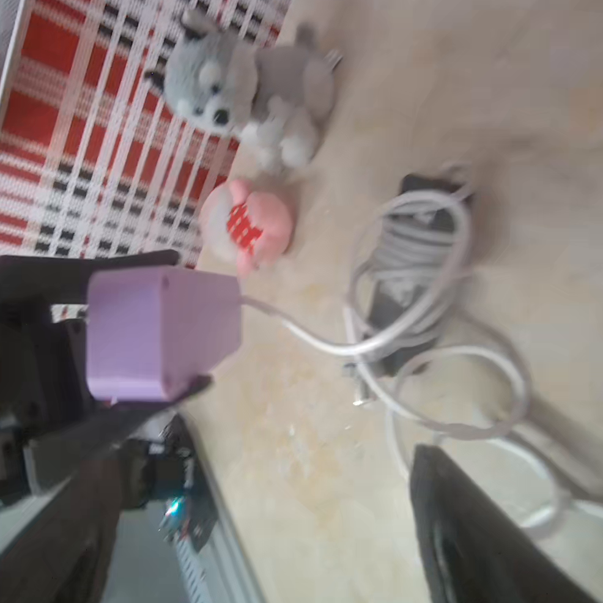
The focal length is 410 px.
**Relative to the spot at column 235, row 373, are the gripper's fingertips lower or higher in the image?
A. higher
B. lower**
B.

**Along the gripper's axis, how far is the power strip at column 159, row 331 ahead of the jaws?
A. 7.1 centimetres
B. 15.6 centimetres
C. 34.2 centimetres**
A.

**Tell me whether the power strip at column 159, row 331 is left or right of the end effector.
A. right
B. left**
B.

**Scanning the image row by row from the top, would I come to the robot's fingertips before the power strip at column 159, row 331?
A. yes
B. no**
B.

